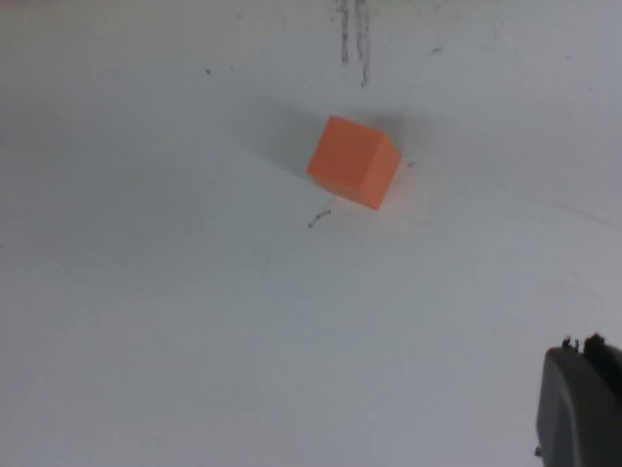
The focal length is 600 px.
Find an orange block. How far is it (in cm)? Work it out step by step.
Location: (353, 165)
Opposite edges: (318, 145), (392, 178)
Apparent size = sqrt((392 - 318)^2 + (178 - 145)^2) = 81 px
Physical size: about 4.7 cm
Depth = focal length * physical size / apparent size = 600 * 4.7 / 81 = 34.8 cm
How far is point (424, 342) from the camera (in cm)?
31.7
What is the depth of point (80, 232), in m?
0.423
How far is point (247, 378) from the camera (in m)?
0.350
